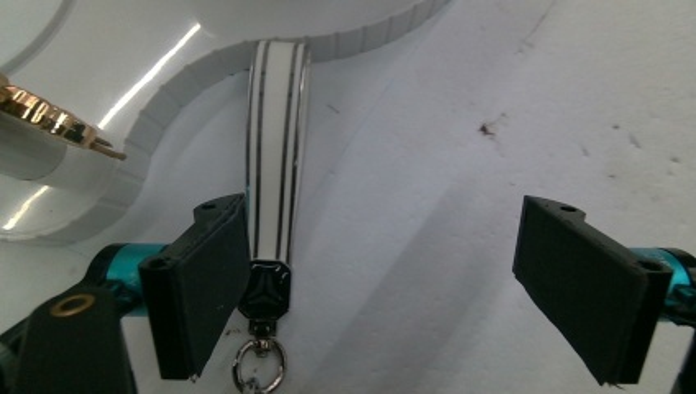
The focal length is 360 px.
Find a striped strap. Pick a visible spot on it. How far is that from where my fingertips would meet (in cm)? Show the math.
Where the fingertips would meet: at (378, 220), depth ≈ 11.4 cm
Striped strap: at (276, 148), depth ≈ 11.4 cm
Forward = object depth - fingertip depth = 11.4 - 11.4 = 0.0 cm
Right of the fingertips ≈ -3.3 cm
Down from the fingertips ≈ -2.3 cm
Total distance = sqrt(forward^2 + right^2 + down^2) = sqrt(0.0^2 + (-3.3)^2 + (-2.3)^2) = 4.0 cm
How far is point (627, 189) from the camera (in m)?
0.134
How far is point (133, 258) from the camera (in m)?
0.075
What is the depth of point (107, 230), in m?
0.123
